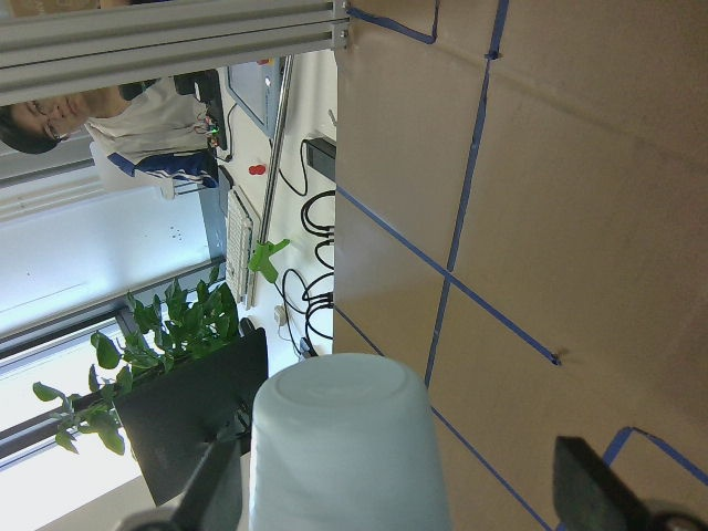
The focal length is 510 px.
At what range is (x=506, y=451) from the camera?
643 mm

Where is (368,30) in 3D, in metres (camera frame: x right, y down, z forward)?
(0.014, -0.261, 0.571)

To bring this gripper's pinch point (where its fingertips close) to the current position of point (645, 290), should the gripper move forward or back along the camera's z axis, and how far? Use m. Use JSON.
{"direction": "forward", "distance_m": 0.251}

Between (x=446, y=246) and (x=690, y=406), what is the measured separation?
28.1 cm

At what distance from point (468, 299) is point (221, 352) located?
1.988 feet

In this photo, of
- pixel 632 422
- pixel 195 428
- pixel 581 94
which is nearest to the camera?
pixel 581 94

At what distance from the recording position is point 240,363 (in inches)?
43.04

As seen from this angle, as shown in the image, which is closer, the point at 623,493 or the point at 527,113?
the point at 623,493

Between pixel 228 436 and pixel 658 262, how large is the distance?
3.522 ft

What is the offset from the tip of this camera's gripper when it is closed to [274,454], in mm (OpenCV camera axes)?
(-36, -1, -7)

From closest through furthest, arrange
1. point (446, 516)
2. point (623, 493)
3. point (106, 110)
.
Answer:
point (623, 493) < point (446, 516) < point (106, 110)

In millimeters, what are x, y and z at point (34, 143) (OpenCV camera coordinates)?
(-787, -300, 1254)

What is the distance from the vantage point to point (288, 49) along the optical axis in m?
0.555

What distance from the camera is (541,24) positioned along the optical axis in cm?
40.3

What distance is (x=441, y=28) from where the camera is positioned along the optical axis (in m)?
0.486

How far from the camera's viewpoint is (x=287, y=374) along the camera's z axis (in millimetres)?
173

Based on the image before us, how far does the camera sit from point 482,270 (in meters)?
0.558

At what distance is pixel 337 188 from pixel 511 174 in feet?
1.053

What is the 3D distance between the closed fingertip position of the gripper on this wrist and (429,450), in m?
0.012

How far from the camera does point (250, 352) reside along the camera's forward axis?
3.588 ft

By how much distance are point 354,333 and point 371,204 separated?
0.900 ft

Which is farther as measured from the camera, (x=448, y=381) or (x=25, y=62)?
(x=448, y=381)

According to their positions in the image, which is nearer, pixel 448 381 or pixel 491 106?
pixel 491 106

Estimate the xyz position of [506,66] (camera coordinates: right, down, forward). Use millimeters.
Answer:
(129, -171, 444)

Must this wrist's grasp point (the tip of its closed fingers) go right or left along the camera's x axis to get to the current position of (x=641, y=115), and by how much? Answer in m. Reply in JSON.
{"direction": "right", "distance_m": 0.191}

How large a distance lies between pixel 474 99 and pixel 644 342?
26.2cm

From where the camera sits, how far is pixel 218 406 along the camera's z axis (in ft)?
3.717
